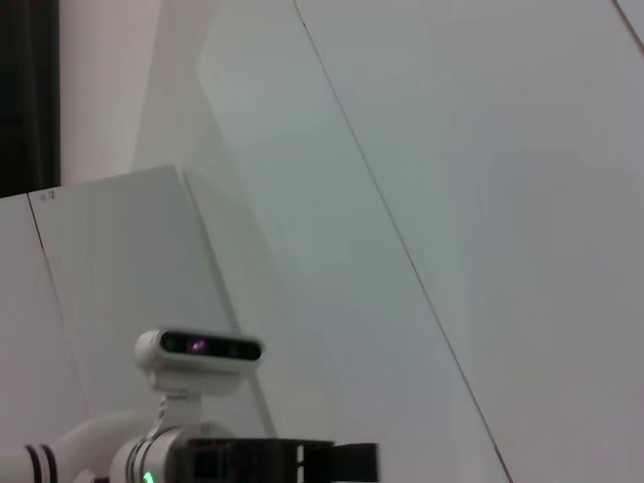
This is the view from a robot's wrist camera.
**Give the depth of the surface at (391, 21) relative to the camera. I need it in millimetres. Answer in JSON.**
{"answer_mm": 686}

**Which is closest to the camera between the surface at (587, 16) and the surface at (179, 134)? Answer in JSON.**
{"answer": "surface at (587, 16)"}

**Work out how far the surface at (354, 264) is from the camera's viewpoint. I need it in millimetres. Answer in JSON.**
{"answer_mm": 877}

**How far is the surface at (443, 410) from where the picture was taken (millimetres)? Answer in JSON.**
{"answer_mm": 767}

